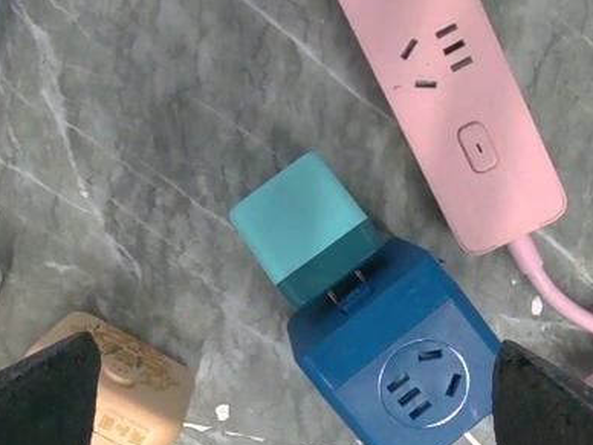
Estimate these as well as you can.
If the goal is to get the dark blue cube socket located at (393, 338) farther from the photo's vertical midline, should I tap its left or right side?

Left.

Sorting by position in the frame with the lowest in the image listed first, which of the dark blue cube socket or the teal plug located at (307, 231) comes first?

The dark blue cube socket.

